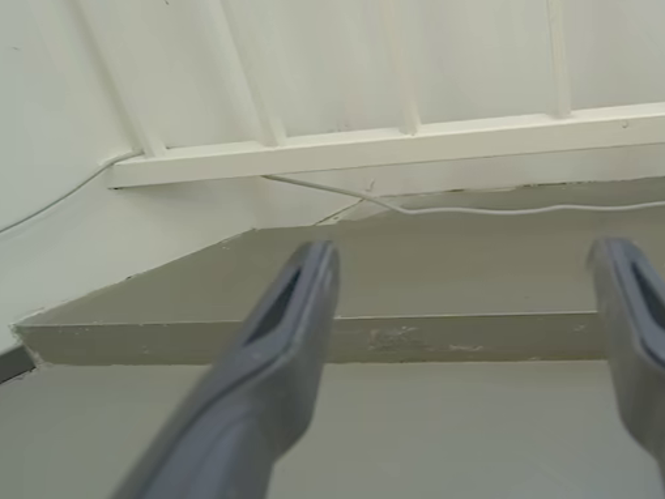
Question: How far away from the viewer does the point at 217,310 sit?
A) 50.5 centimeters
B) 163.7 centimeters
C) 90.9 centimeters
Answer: C)

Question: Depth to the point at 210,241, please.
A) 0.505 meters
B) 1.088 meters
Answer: B)

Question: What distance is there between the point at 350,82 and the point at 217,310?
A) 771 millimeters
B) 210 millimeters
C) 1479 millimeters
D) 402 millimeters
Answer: D)

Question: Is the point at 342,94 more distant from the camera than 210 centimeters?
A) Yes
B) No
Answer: B)

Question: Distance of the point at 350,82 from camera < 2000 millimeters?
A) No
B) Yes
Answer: B)

